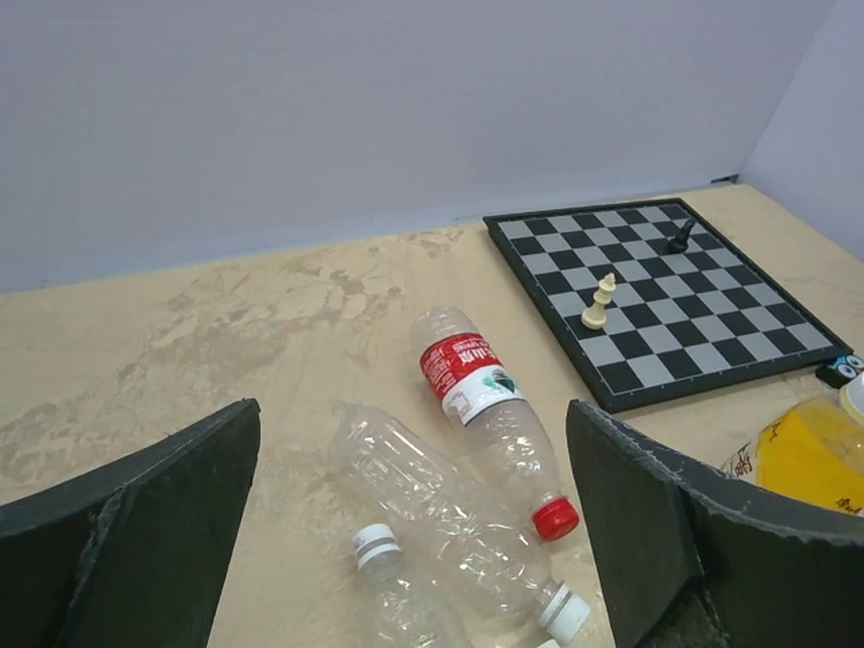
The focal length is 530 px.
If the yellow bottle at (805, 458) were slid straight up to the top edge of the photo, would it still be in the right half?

yes

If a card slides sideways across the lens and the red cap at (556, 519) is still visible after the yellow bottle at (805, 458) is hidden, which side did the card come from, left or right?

right

